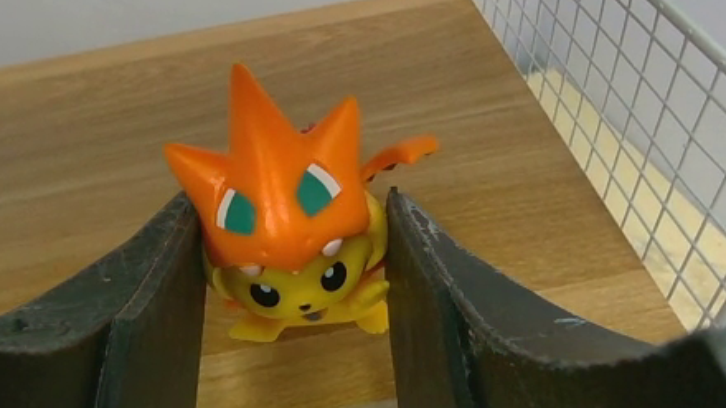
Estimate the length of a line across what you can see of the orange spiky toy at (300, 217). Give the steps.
Actual size: about 4.3 cm
Edge pixels: (182, 185), (384, 241)
Size in pixels = sqrt((384 - 182)^2 + (241 - 185)^2) = 210 px
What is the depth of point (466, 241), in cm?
19.8
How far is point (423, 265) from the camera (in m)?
0.099
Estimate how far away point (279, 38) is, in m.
0.290
